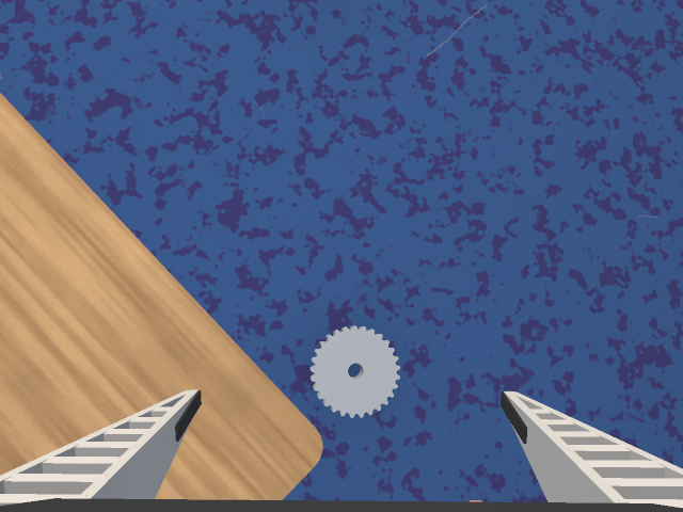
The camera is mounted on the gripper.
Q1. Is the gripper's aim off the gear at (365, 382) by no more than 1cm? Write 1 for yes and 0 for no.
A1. 0

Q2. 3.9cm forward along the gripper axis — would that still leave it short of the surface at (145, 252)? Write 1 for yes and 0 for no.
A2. 1

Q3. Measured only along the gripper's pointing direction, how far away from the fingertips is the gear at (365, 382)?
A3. Approximately 5.7cm.

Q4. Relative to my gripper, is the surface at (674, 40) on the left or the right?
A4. Easy: right.

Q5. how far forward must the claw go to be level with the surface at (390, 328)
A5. Looks like 7.6cm.

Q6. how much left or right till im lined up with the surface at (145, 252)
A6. Estimate: 8.7cm to the left.

